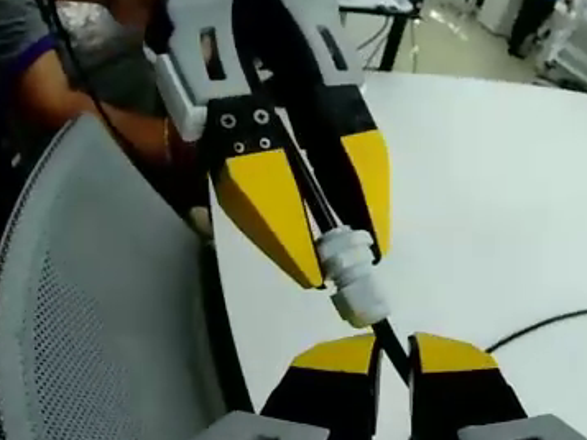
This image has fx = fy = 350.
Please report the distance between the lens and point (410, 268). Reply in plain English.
From the lens, point (410, 268) is about 371 millimeters away.
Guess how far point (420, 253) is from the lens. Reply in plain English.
In camera coordinates, point (420, 253) has a depth of 383 millimeters.
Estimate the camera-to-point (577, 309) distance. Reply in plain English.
Seen from the camera, point (577, 309) lies at a depth of 333 millimeters.
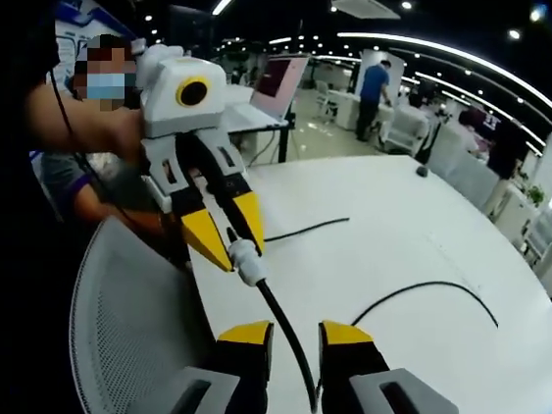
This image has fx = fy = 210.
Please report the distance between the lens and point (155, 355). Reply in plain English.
From the lens, point (155, 355) is about 183 millimeters away.
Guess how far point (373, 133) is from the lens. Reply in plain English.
In camera coordinates, point (373, 133) has a depth of 3403 millimeters.
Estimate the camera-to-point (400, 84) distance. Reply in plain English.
Seen from the camera, point (400, 84) lies at a depth of 4271 millimeters.
